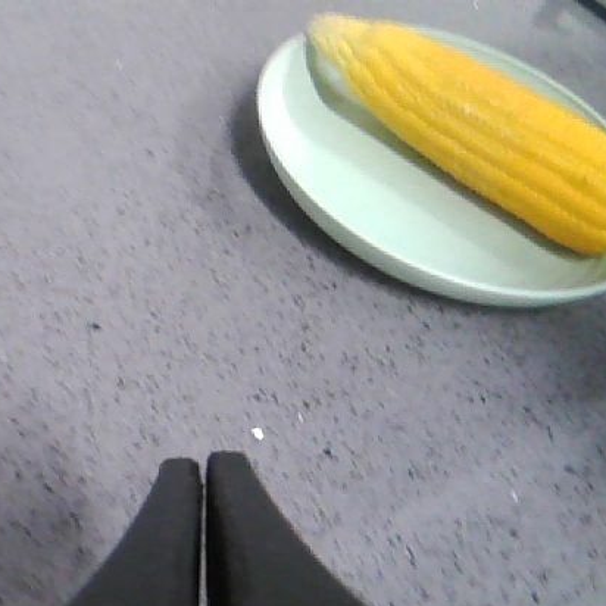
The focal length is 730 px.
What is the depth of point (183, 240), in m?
0.31
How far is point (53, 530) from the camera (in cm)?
22.5
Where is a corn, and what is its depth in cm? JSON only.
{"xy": [550, 168], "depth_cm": 33.2}
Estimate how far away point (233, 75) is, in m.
0.40
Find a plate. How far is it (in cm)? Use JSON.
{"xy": [384, 202], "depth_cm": 34.6}
